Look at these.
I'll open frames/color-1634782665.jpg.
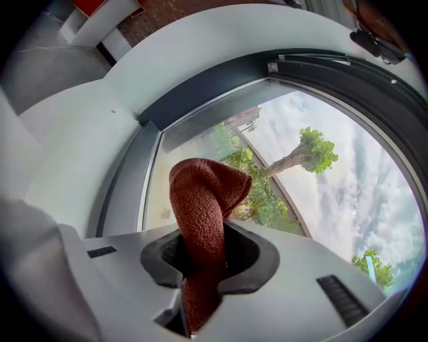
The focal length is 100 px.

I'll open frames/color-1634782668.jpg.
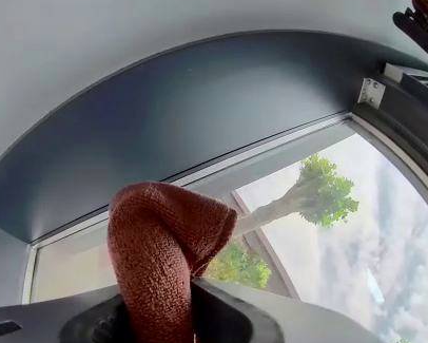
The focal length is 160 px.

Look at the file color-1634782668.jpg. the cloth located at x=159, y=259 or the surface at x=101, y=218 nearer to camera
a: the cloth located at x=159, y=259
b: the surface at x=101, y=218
a

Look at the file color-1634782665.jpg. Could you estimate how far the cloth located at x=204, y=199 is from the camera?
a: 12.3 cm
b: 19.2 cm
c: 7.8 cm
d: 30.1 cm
c

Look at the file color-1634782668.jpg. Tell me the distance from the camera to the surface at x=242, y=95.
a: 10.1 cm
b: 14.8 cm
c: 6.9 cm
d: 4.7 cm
b

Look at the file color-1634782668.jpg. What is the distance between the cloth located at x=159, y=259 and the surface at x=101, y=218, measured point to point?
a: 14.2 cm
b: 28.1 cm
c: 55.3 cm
a

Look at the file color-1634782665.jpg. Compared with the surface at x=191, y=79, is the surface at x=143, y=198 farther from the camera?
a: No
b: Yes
a

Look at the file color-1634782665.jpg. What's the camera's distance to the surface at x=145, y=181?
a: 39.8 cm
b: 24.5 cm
b

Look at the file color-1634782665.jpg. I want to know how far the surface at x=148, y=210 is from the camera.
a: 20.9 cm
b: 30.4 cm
a

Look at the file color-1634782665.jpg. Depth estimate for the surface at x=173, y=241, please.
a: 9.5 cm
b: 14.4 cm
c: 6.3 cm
c

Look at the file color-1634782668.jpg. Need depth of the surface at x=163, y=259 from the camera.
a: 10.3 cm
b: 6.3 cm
b

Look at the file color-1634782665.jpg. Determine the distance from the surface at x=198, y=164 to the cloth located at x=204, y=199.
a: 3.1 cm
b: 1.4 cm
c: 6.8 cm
a

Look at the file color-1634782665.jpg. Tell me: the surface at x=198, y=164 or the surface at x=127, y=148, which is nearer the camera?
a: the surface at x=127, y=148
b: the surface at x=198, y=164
b

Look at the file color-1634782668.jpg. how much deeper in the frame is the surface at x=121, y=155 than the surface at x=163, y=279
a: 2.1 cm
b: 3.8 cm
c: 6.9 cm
c

